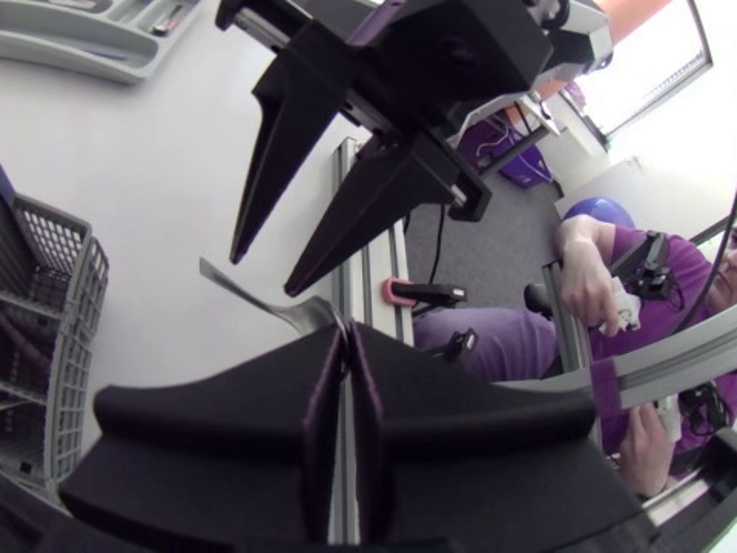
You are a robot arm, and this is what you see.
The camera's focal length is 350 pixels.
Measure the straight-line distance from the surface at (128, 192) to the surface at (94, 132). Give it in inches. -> 3.7 in
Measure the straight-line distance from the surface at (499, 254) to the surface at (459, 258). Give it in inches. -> 17.3 in
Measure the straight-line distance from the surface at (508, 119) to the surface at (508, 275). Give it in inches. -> 37.4 in
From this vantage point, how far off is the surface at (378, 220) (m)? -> 0.140 m
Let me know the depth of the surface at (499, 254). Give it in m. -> 2.087 m
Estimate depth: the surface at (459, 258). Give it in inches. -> 71.4 in
